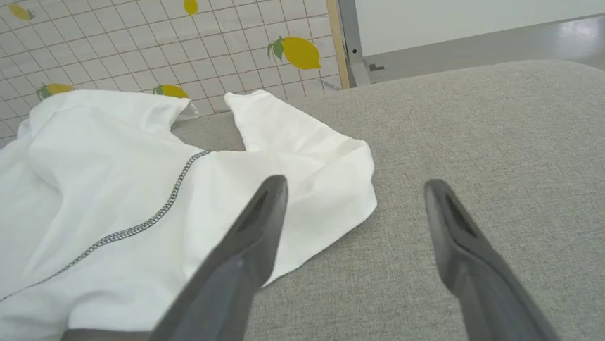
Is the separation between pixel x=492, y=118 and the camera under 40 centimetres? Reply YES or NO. YES
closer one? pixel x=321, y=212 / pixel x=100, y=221 pixel x=321, y=212
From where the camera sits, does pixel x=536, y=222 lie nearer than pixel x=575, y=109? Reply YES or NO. YES
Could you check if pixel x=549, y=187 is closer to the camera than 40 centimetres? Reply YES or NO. YES
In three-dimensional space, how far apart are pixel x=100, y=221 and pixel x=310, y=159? Close to 15.8 centimetres.
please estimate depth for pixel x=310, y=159 It's 27.0 centimetres away.
